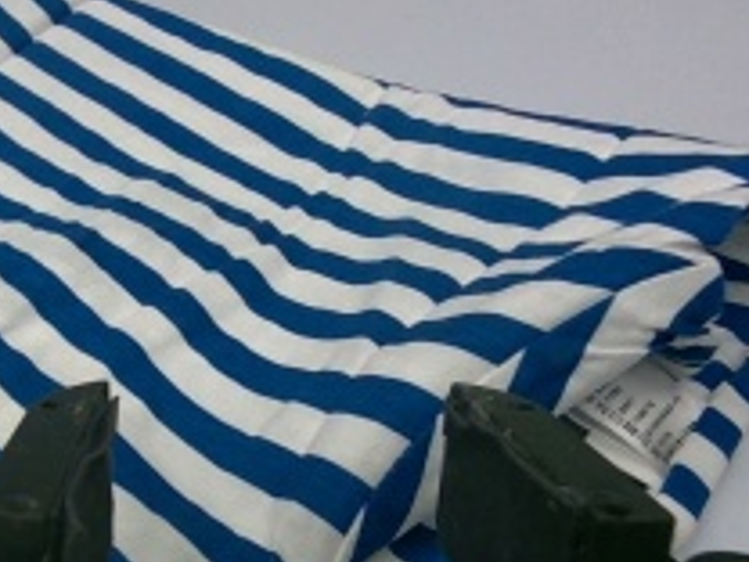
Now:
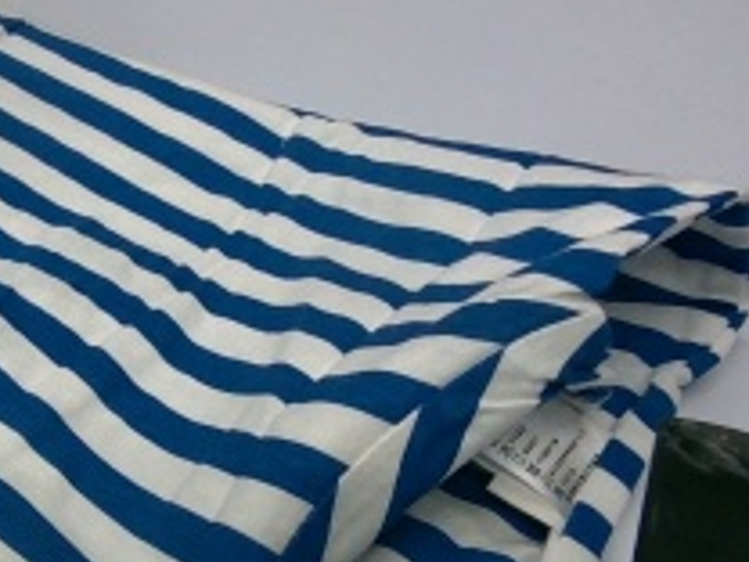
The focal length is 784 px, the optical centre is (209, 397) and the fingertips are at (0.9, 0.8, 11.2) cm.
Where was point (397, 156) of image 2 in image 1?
[486, 126]
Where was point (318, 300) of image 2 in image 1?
[407, 255]
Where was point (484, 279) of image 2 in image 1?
[583, 237]
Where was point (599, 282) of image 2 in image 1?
[716, 234]
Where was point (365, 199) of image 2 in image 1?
[452, 166]
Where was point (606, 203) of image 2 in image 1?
[714, 167]
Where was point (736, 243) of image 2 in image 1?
out of view
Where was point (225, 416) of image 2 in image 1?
[312, 359]
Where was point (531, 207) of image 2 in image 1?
[630, 174]
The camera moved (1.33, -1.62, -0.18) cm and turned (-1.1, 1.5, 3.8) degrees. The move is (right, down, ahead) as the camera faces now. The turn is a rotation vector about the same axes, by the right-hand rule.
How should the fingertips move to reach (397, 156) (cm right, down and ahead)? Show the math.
In image 1: (486, 126)
Lens distortion: small
Without the rotation = (486, 126) rotated by (1.1, -1.5, -3.8) degrees = (446, 94)
Shift in y = 94 - 156 = -62 px
Pixels from centre = 94 - 397 = -303 px
Depth = (focal length * move down - pixels from centre * move ahead) / shift = (784 * (-1.62) - (-303) * (-0.18)) / (-62) = (-1270.08 - 54.54) / (-62) = -1324.62 / (-62) = 21.4 cm
Right of the camera = (x - centre x) * depth / focal length = (397 - 209) * 21.4 / 784 = 5.1 cm
Down from the camera = (y - centre y) * depth / focal length = (156 - 397) * 21.4 / 784 = -6.6 cm
From the fingertips = (right, down, depth) - fingertips = (5.1, -6.6, 21.4) - (0.9, 0.8, 11.2) = (4.2, -7.4, 10.2) cm
Between the fingers? no
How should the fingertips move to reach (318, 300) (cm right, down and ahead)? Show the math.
In image 1: (407, 255)
Lens distortion: small
Without the rotation = (407, 255) rotated by (1.1, -1.5, -3.8) degrees = (376, 228)
Shift in y = 228 - 300 = -72 px
Pixels from centre = 228 - 397 = -169 px
Depth = (focal length * move down - pixels from centre * move ahead) / shift = (784 * (-1.62) - (-169) * (-0.18)) / (-72) = (-1270.08 - 30.42) / (-72) = -1300.5 / (-72) = 18.1 cm
Right of the camera = (x - centre x) * depth / focal length = (318 - 209) * 18.1 / 784 = 2.5 cm
Down from the camera = (y - centre y) * depth / focal length = (300 - 397) * 18.1 / 784 = -2.2 cm
From the fingertips = (right, down, depth) - fingertips = (2.5, -2.2, 18.1) - (0.9, 0.8, 11.2) = (1.6, -3.0, 6.9) cm
Between the fingers? no
